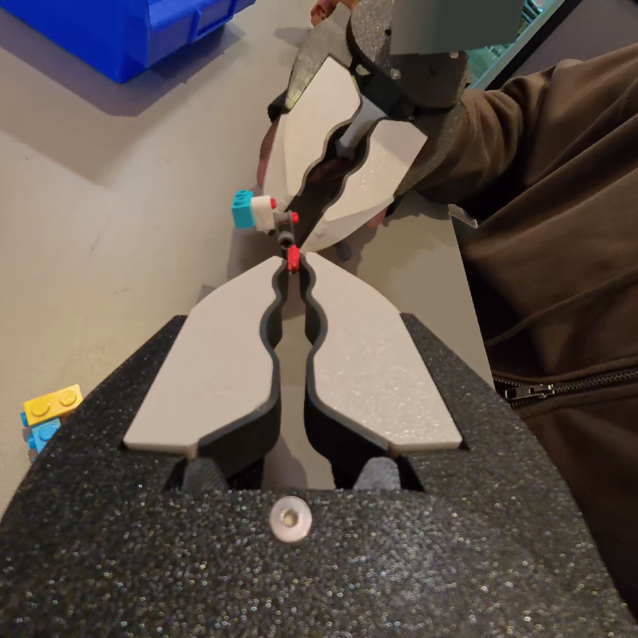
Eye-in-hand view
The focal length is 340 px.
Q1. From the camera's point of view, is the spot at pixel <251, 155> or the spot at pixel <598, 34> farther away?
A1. The spot at pixel <598, 34>

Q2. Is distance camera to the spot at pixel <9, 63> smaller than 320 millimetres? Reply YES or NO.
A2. YES

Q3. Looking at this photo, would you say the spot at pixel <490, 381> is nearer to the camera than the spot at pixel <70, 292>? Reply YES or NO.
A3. NO

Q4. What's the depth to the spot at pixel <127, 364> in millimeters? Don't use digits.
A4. Seventy-nine millimetres

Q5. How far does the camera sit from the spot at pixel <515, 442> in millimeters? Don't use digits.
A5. Seventy millimetres

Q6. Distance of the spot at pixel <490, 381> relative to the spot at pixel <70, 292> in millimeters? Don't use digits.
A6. Two hundred ninety-two millimetres

